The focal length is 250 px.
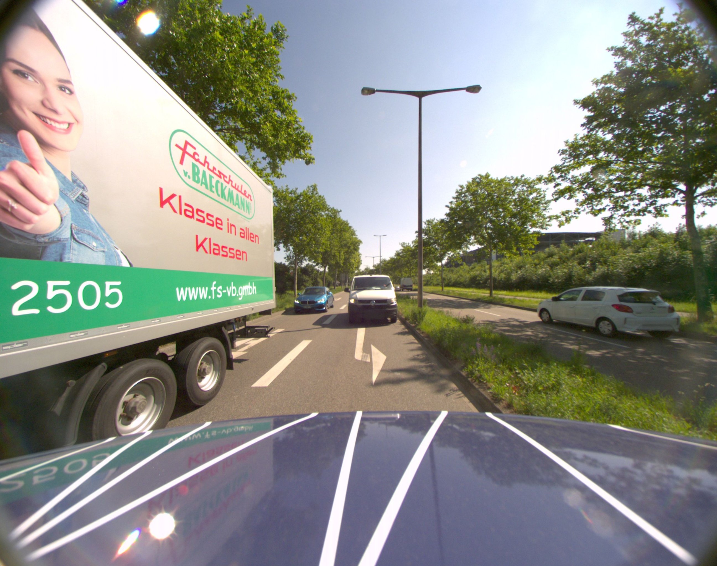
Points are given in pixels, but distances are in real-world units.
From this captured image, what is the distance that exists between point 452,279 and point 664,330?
62.9 metres

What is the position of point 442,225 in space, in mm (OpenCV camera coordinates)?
(8244, -6005, 25134)

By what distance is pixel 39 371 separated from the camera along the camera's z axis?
61.3 inches

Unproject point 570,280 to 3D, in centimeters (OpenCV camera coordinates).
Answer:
(2341, -54, 2793)

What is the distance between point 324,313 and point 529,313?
1135cm

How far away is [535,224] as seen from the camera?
851 inches

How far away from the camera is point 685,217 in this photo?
901 cm

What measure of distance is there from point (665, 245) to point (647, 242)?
17.2 feet

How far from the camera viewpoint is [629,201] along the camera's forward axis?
11000mm

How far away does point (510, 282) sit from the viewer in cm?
3792

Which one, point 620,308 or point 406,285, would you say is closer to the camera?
point 620,308

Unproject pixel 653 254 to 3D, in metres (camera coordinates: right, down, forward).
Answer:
(23.80, -2.51, 20.41)

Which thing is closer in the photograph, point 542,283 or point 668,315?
point 668,315

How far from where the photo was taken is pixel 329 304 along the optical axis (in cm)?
1497

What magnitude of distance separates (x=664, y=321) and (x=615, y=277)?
909 inches

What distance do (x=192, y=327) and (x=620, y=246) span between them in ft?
118

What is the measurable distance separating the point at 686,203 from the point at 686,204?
66mm

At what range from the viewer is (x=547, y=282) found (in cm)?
3114

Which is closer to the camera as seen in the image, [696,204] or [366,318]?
[366,318]

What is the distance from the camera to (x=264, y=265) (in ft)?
16.5

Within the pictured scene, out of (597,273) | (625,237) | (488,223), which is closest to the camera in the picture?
(488,223)

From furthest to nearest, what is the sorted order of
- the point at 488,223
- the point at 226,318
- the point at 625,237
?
the point at 625,237 → the point at 488,223 → the point at 226,318

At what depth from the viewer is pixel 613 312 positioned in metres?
7.09
